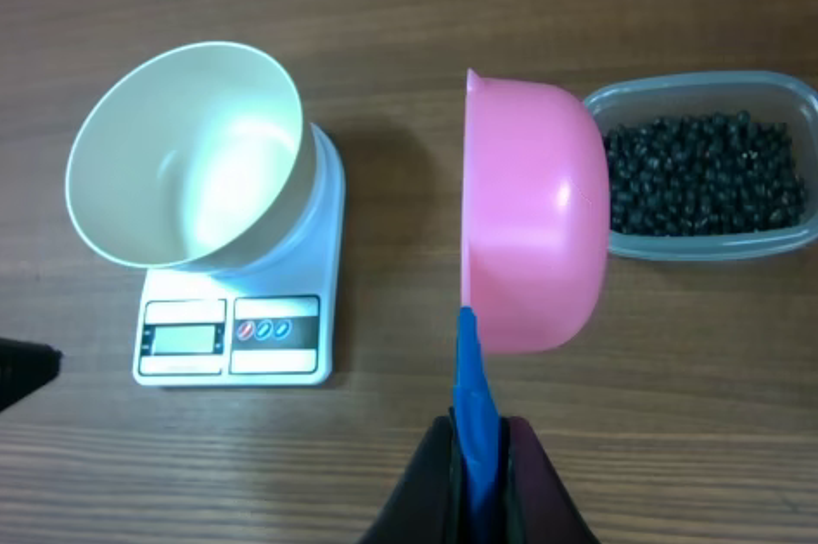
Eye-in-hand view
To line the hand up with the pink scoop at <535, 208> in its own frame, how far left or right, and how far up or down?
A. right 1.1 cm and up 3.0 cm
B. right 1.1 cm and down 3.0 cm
A
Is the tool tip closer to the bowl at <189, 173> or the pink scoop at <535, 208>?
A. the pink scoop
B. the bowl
A
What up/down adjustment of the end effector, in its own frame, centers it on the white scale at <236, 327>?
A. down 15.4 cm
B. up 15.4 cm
A
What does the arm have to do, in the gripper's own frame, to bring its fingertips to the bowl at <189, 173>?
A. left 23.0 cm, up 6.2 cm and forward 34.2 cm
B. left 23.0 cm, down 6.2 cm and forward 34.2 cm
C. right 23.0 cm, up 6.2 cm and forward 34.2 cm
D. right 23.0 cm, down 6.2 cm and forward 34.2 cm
B
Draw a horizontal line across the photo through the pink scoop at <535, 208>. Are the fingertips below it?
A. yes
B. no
A
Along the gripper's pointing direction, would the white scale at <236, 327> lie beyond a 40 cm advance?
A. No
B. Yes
A
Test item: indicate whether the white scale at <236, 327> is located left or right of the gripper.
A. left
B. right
A
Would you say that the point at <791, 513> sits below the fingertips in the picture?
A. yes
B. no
A
